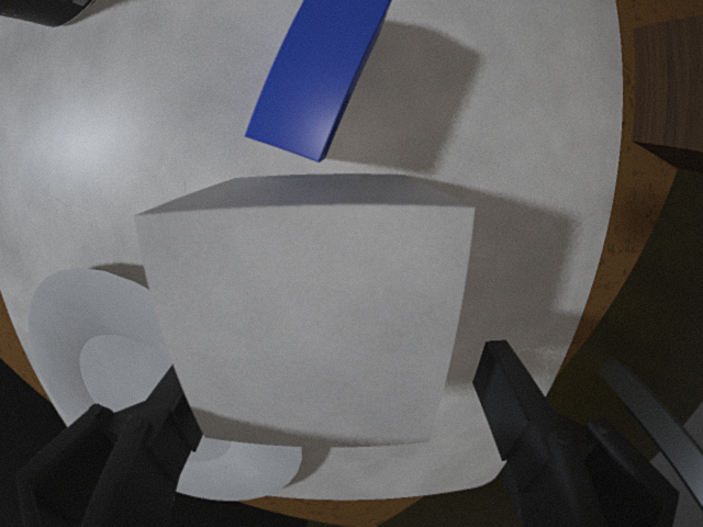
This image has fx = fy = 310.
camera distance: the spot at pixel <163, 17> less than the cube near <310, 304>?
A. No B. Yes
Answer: A. No
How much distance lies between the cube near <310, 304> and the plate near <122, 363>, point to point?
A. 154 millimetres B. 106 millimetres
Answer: A. 154 millimetres
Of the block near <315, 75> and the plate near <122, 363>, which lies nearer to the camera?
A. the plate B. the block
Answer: B. the block
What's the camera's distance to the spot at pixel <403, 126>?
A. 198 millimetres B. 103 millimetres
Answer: B. 103 millimetres
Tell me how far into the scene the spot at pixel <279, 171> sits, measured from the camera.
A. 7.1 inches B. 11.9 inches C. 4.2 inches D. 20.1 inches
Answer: C. 4.2 inches
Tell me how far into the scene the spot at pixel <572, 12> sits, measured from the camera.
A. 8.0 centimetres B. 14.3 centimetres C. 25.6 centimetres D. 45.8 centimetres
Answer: A. 8.0 centimetres
